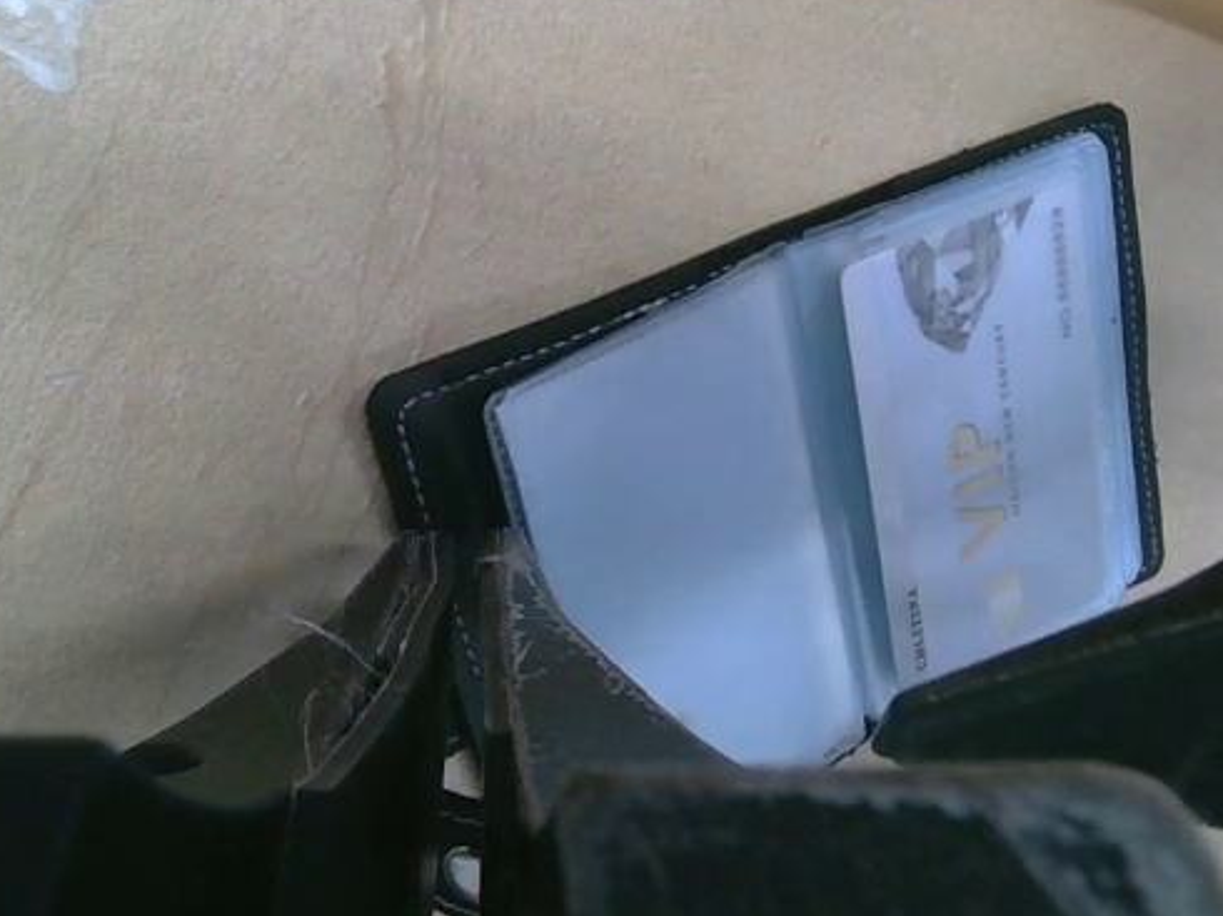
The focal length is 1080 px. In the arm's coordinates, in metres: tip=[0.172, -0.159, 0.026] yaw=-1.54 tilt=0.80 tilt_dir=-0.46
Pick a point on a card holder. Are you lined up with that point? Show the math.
Card holder: pixel (809, 450)
Spot straight below the gripper: (420, 524)
Offset right in the image ≈ 0.066 m
Offset up in the image ≈ 0.008 m
Image right, in the arm's axes = (cos(yaw), sin(yaw)) = (cos(-1.54), sin(-1.54)) = (0.031, -1.000)
Image up, in the arm's axes = (-sin(yaw), cos(yaw)) = (1.000, 0.031)
Move = offset right * image right + offset up * image up = 0.066 * (0.031, -1.000) + 0.008 * (1.000, 0.031) = (0.010, -0.066) m
Target = tip + move = (0.172, -0.159) + (0.010, -0.066) = (0.182, -0.225) m
Length of the move = sqrt(0.010^2 + (-0.066)^2) = 0.067 m
Lined up (within 0.02 m)? 0.067 >= 0.02, so no
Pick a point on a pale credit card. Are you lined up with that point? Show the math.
Pale credit card: pixel (969, 313)
Spot straight below the gripper: (420, 524)
Offset right in the image ≈ 0.098 m
Offset up in the image ≈ 0.031 m
Image right, in the arm's axes = (cos(yaw), sin(yaw)) = (cos(-1.54), sin(-1.54)) = (0.031, -1.000)
Image up, in the arm's axes = (-sin(yaw), cos(yaw)) = (1.000, 0.031)
Move = offset right * image right + offset up * image up = 0.098 * (0.031, -1.000) + 0.031 * (1.000, 0.031) = (0.034, -0.097) m
Target = tip + move = (0.172, -0.159) + (0.034, -0.097) = (0.206, -0.256) m
Length of the move = sqrt(0.034^2 + (-0.097)^2) = 0.103 m
Lined up (within 0.02 m)? 0.103 >= 0.02, so no
